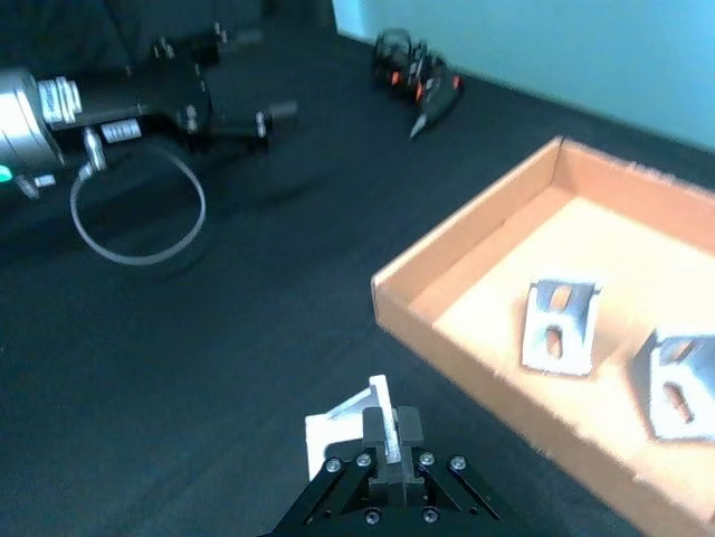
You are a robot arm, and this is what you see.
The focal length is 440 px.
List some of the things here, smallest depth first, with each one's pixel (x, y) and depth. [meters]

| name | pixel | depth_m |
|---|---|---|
| silver metal bracket | [673, 375] | 0.232 |
| silver metal bracket | [561, 314] | 0.261 |
| cardboard box | [456, 298] | 0.289 |
| black orange clamp | [411, 71] | 0.458 |

